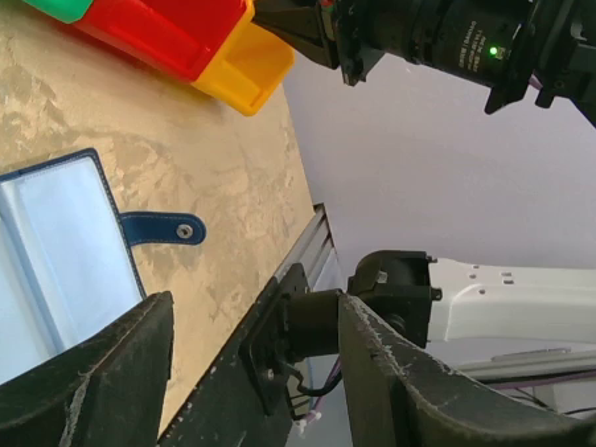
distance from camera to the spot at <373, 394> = 0.097 metres.
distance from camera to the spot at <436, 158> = 0.727 metres.
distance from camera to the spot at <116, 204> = 0.288 metres.
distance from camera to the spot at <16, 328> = 0.207 metres.
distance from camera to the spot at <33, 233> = 0.225 metres.
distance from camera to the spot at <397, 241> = 0.779 metres.
